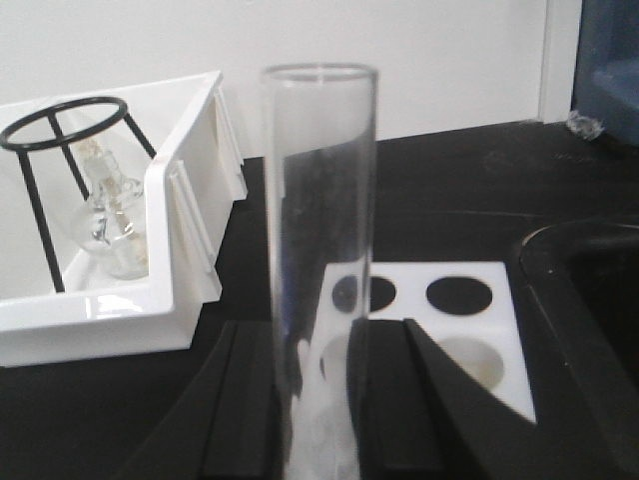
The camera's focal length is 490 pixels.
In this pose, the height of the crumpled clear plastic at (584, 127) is 1.6cm.
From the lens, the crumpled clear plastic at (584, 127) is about 45.8cm away.
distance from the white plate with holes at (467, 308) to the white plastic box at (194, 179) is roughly 19.0cm
